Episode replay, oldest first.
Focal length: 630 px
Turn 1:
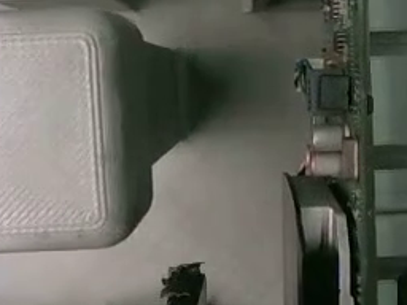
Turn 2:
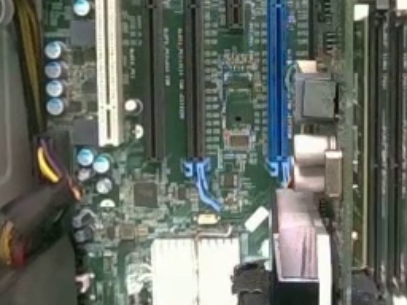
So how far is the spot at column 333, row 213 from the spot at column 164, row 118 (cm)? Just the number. 19.0
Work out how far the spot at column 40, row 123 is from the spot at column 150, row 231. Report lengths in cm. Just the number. 7.6
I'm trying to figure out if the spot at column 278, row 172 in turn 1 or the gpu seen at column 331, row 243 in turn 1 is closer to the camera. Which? gpu seen at column 331, row 243 in turn 1
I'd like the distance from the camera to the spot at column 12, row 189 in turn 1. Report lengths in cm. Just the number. 7.4
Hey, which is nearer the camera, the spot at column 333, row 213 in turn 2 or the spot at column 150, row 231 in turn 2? spot at column 333, row 213 in turn 2
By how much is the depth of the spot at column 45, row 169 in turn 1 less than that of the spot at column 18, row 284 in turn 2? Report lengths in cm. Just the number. 16.9
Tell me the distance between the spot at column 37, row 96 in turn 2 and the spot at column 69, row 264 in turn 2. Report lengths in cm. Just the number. 8.1
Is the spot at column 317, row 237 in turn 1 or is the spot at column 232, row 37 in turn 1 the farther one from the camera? spot at column 232, row 37 in turn 1
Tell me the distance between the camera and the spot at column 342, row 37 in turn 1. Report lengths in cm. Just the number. 14.1
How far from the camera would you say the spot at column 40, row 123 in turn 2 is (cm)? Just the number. 31.4
